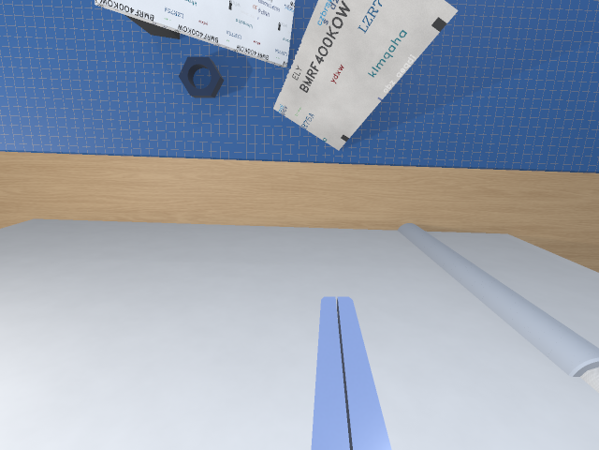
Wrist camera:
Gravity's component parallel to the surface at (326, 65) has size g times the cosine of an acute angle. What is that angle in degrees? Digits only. 36
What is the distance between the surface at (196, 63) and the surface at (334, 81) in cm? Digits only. 15.1
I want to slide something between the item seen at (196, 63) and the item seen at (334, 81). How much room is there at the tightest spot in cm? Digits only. 6.2
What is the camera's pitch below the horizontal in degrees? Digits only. 76
